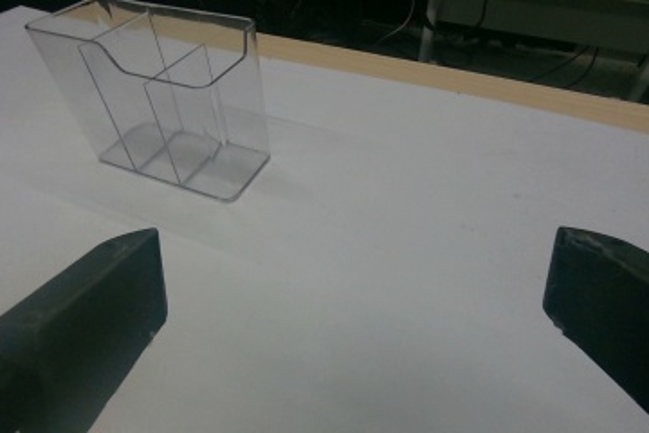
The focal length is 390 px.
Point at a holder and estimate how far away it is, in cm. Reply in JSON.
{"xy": [182, 114], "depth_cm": 22.8}
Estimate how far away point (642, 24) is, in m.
1.264
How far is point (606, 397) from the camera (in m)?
0.178
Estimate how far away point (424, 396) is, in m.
0.181
